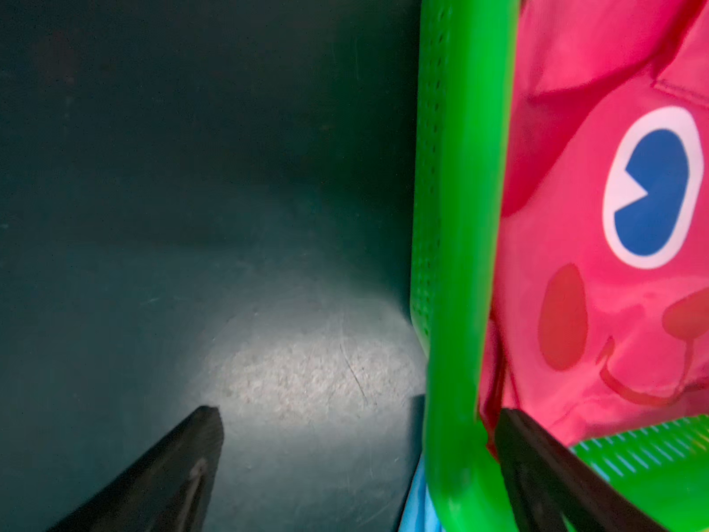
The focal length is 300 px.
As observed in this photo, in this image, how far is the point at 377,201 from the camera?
157mm

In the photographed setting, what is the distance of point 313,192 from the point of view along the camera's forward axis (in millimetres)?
149

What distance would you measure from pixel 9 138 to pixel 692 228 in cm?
36.1

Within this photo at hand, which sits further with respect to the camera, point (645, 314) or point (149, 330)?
point (645, 314)

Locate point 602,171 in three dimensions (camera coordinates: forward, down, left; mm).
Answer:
(159, -49, -137)

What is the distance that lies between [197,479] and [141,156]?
12.1cm

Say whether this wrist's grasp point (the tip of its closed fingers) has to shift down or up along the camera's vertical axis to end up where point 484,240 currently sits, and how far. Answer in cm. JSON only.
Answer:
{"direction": "up", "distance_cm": 5.5}

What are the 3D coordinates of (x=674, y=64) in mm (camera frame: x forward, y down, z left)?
(147, -97, -165)

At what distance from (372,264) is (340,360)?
5.6 centimetres

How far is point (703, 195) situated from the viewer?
180mm

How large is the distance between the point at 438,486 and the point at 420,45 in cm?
17.2

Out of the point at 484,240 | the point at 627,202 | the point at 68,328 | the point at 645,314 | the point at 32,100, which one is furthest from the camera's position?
the point at 645,314

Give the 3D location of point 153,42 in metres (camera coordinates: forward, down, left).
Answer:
(0.122, -0.086, 0.083)

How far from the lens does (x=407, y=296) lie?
0.174m

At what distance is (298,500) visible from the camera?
0.190m

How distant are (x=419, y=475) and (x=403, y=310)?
112 mm

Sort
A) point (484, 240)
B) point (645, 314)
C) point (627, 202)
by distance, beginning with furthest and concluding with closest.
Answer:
point (645, 314) > point (627, 202) > point (484, 240)

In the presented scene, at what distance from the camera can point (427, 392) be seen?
9.9cm

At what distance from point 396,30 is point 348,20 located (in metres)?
0.024

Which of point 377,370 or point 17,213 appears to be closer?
point 17,213

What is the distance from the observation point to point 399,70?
14.4 centimetres

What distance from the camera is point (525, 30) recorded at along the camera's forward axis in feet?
0.455

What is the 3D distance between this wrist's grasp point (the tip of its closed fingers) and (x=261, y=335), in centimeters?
8.4

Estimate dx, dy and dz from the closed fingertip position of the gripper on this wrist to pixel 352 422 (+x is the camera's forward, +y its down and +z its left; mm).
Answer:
(89, 42, 3)

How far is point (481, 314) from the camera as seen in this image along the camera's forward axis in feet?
0.283

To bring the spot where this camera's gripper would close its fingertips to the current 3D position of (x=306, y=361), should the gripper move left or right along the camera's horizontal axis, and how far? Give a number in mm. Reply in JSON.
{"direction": "left", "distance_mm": 29}

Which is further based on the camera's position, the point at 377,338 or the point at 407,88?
the point at 377,338
